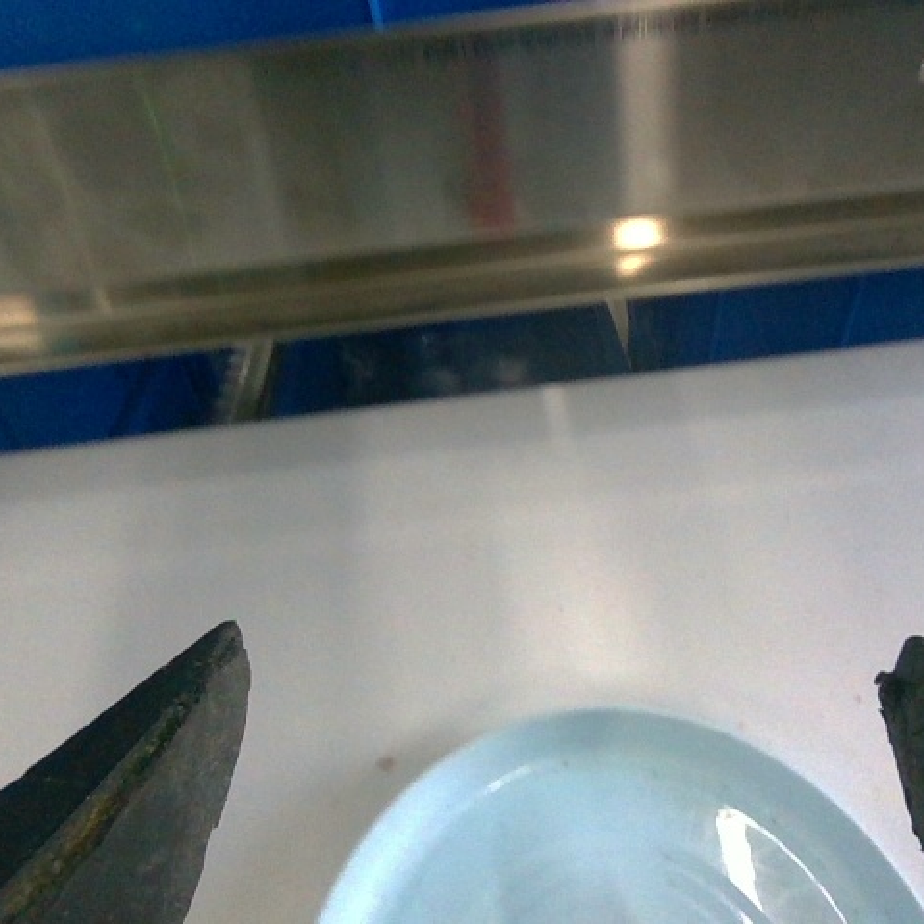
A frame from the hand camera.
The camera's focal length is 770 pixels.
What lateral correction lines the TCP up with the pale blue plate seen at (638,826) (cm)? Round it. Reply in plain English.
The lateral move that lines the hand up with the pale blue plate seen at (638,826) is 4 cm right.
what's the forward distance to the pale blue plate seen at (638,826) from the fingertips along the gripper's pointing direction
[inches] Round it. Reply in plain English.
The approach depth from the fingertips to the pale blue plate seen at (638,826) is about 3 in.
